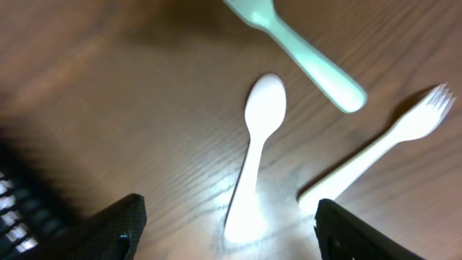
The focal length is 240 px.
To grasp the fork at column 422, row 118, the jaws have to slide right.
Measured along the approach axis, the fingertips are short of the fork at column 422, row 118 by 11.8 cm.
